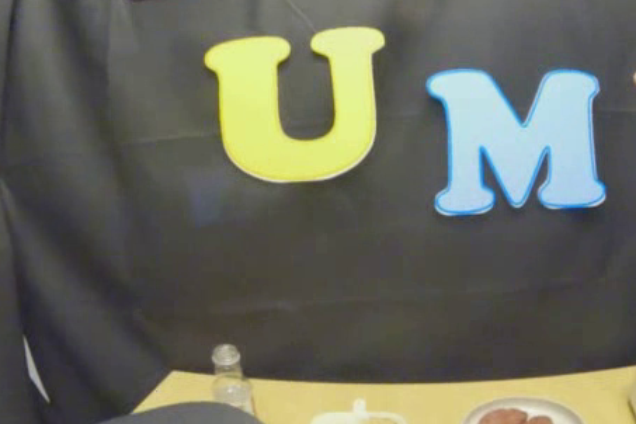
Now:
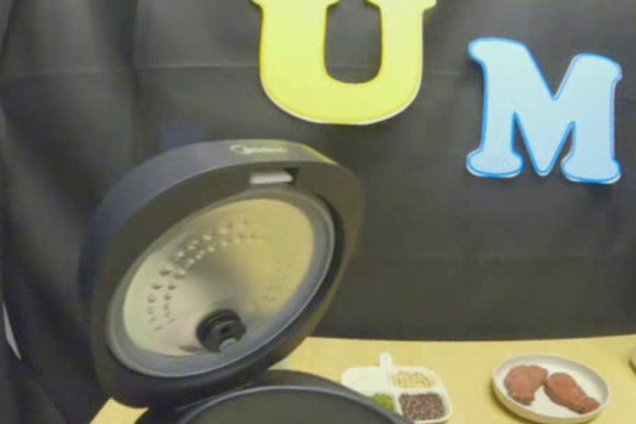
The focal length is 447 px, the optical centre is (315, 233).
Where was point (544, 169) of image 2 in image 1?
[518, 200]
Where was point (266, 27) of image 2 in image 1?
[222, 93]
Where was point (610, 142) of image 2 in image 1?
[592, 162]
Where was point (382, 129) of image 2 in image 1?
[345, 181]
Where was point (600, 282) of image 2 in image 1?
[599, 310]
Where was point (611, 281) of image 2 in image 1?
[614, 307]
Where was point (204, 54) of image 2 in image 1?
[172, 125]
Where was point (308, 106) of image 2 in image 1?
[269, 167]
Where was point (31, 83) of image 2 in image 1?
[29, 161]
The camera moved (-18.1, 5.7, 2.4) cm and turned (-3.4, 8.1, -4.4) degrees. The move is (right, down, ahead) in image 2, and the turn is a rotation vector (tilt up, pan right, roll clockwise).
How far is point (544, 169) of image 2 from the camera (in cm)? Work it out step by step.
Match in image 1: (518, 200)
Lens distortion: too large to triangulate
Estimated depth ≈ 84.1 cm
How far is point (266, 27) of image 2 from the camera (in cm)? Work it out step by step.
Match in image 1: (222, 93)
Lens distortion: too large to triangulate
Estimated depth ≈ 75.4 cm
